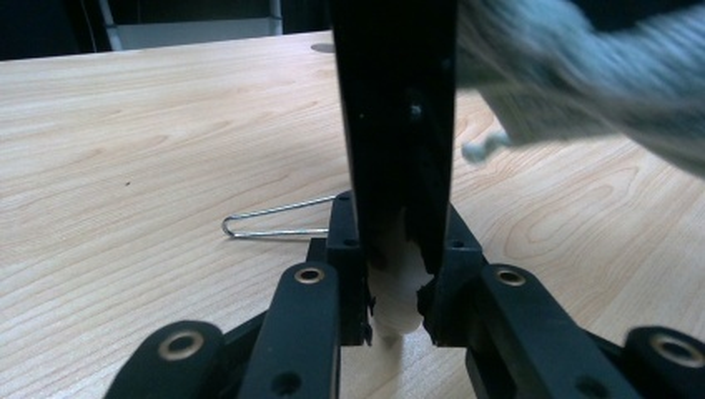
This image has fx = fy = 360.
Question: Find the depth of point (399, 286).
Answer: about 8 centimetres

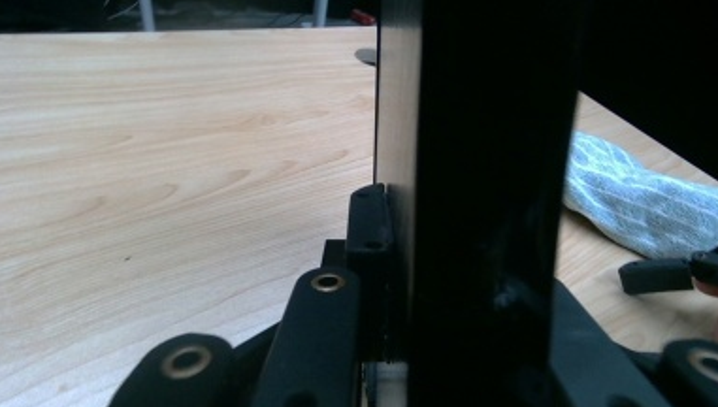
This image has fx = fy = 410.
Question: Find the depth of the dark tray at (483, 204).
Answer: about 5 centimetres

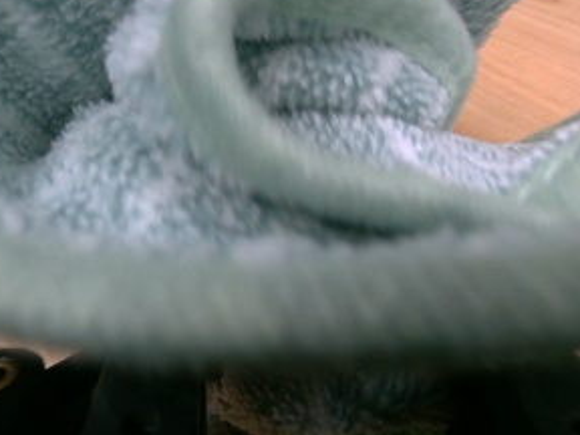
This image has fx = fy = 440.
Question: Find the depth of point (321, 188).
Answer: about 7 centimetres

